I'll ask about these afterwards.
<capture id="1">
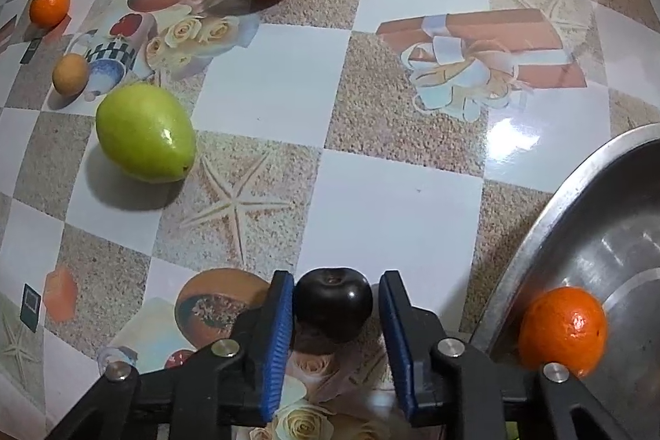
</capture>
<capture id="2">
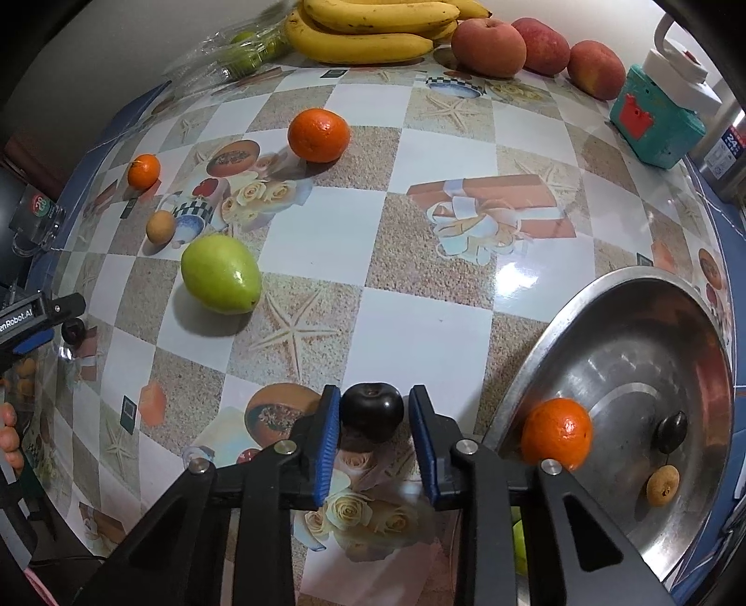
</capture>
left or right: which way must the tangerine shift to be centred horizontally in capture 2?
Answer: left
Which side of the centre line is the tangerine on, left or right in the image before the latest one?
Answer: right
